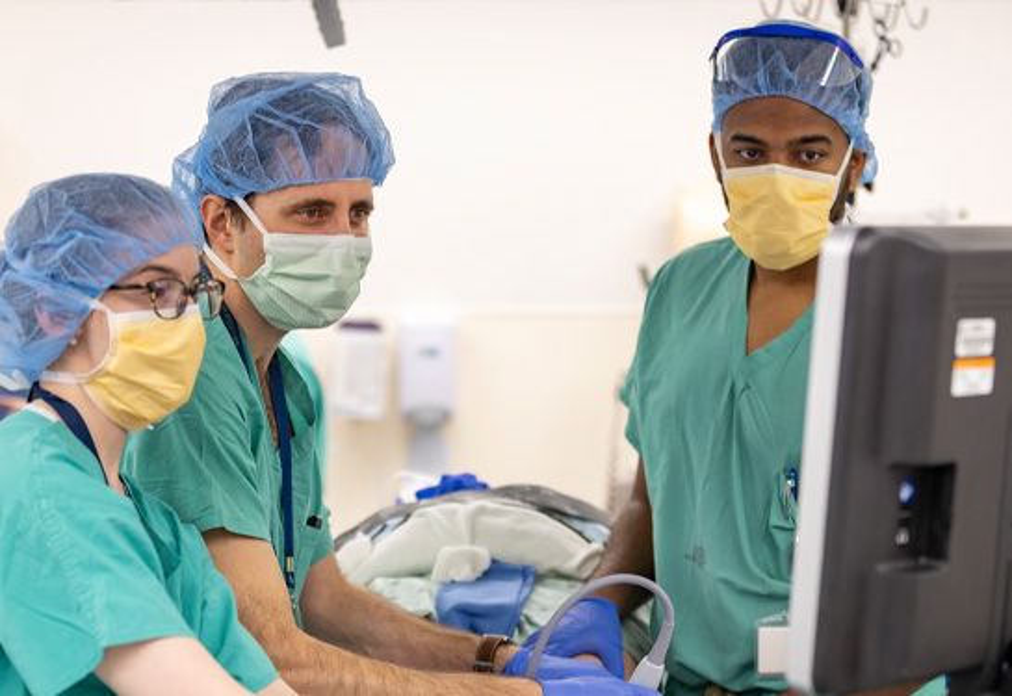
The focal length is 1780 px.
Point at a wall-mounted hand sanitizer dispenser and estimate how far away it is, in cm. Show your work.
Location: (428, 388)
Edge pixels: (428, 316), (428, 476)
Size in pixels = 476 - 316 = 160 px
Actual size ≈ 37.8 cm
Depth = focal length * actual size / size in pixels = 1780 * 37.8 / 160 = 420.5 cm
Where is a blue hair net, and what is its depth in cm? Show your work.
Location: (285, 136)
Edge pixels: (177, 158), (381, 119)
Size in pixels = sqrt((381 - 177)^2 + (158 - 119)^2) = 208 px
Actual size ≈ 23.9 cm
Depth = focal length * actual size / size in pixels = 1780 * 23.9 / 208 = 204.5 cm
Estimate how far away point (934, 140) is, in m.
3.96
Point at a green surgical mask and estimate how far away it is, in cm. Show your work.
Location: (303, 275)
Edge pixels: (221, 271), (363, 275)
Size in pixels = sqrt((363 - 221)^2 + (275 - 271)^2) = 142 px
Actual size ≈ 16.3 cm
Depth = focal length * actual size / size in pixels = 1780 * 16.3 / 142 = 204.3 cm
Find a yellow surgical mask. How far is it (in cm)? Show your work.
Location: (143, 366)
Edge pixels: (97, 405), (203, 320)
Size in pixels = sqrt((203 - 97)^2 + (405 - 320)^2) = 136 px
Actual size ≈ 13.7 cm
Depth = focal length * actual size / size in pixels = 1780 * 13.7 / 136 = 179.3 cm
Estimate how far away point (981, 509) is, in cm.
149.7
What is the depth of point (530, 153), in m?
4.20
